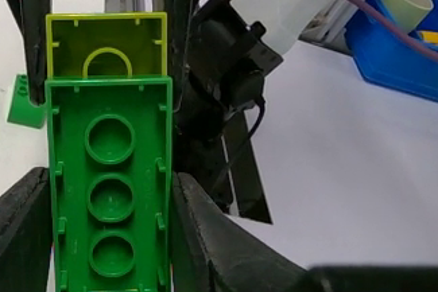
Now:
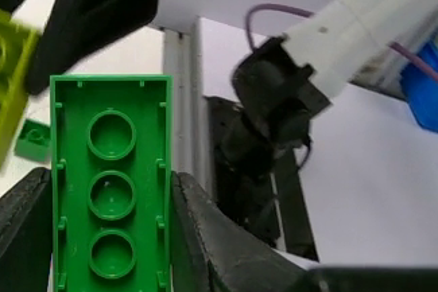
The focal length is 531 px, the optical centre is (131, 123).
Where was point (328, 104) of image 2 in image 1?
[280, 62]
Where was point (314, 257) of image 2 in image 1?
[267, 220]
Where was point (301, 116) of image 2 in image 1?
[254, 77]
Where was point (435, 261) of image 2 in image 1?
[383, 215]
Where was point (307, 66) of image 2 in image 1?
[257, 24]
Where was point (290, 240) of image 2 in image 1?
[239, 199]
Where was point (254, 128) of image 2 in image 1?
[204, 91]
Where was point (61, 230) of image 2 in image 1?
moved
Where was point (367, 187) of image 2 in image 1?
[316, 145]
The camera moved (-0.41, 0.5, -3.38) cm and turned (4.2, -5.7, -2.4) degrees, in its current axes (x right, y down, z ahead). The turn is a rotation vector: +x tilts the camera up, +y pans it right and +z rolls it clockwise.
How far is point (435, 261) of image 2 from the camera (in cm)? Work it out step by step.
Same point in image 1: (383, 215)
Lens distortion: too large to triangulate
Depth ~ 59.9 cm
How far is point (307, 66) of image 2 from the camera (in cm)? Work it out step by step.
Same point in image 1: (257, 24)
Lens distortion: small
Corrected for the turn = (257, 24) rotated by (-4.2, 5.7, 2.4) degrees = (316, 68)
Parallax in x = 316 - 307 = 9 px, too small to triangulate
Depth ~ 47.4 cm
